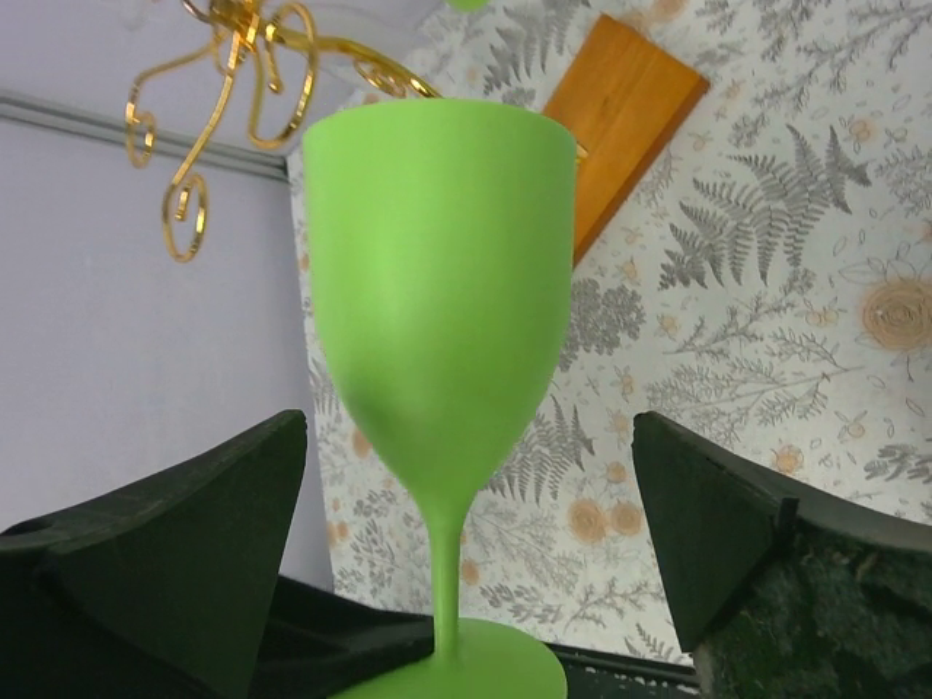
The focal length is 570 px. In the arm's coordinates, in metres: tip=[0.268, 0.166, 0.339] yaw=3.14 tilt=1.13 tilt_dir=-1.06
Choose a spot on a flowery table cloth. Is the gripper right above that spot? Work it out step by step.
Flowery table cloth: pixel (752, 299)
Spot straight below the gripper: (484, 425)
Error right in the image ≈ -0.050 m (measured parallel to the ground, though from here the point appears right of the landing spot)
Error up in the image ≈ 0.069 m
Image right, in the arm's axes = (cos(yaw), sin(yaw)) = (cos(3.14), sin(3.14)) = (-1.000, 0.002)
Image up, in the arm's axes = (-sin(yaw), cos(yaw)) = (-0.002, -1.000)
Move = error right × image right + error up × image up = -0.050 × (-1.000, 0.002) + 0.069 × (-0.002, -1.000) = (0.050, -0.069) m
Goal = tip + move = (0.268, 0.166) + (0.050, -0.069) = (0.318, 0.097) m
Length of the move = √(0.050² + (-0.069)²) = 0.085 m
Lined up (within 0.02 m)? 0.085 ≥ 0.02, so no
